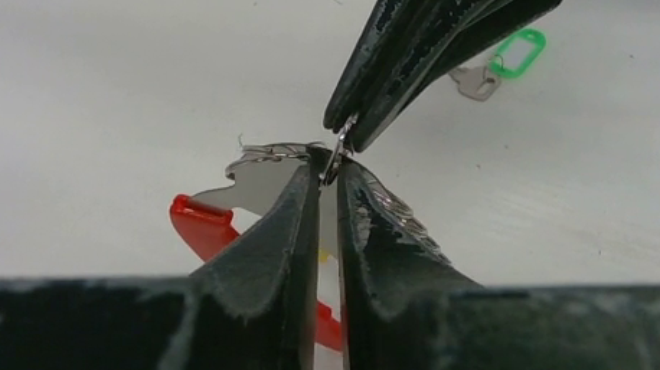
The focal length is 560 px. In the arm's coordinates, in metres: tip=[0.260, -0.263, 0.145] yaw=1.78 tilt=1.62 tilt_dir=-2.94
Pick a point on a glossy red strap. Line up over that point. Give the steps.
Glossy red strap: at (203, 226)
Spot straight below the gripper: (327, 175)
Error right in the image ≈ -0.045 m
Error up in the image ≈ 0.006 m (as if seen from straight overhead; perspective puts the point's pixel below the landing spot)
Image right, in the arm's axes = (cos(yaw), sin(yaw)) = (cos(1.78), sin(1.78)) = (-0.208, 0.978)
Image up, in the arm's axes = (-sin(yaw), cos(yaw)) = (-0.978, -0.208)
Move = error right · image right + error up · image up = -0.045 · (-0.208, 0.978) + 0.006 · (-0.978, -0.208) = (0.003, -0.045) m
Target = tip + move = (0.260, -0.263) + (0.003, -0.045) = (0.263, -0.308) m
Length of the move = √(0.003² + (-0.045)²) = 0.045 m
Lined up to begin with (within 0.02 m)? 0.045 ≥ 0.02, so no
